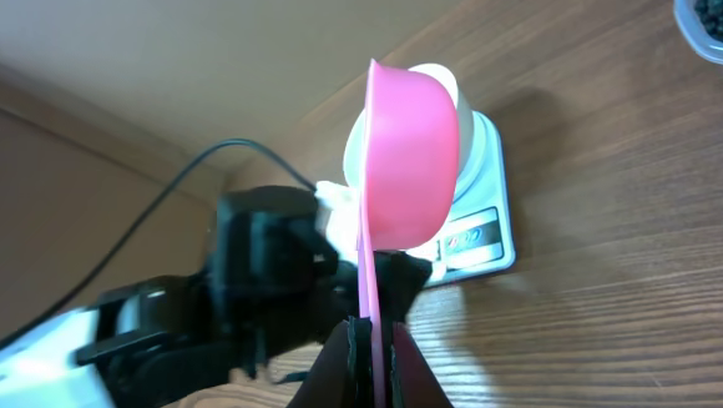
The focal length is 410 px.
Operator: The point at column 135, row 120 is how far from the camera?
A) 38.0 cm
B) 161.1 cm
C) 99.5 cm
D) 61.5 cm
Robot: C)
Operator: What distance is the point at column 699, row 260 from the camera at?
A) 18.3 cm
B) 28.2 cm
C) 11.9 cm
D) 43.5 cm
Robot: B)
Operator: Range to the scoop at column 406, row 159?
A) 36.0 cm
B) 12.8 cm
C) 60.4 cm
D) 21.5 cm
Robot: B)
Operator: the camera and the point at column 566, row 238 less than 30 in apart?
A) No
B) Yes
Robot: B)
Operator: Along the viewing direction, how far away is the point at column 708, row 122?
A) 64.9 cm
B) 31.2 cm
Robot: B)
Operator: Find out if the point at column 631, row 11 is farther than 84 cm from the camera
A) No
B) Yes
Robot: A)
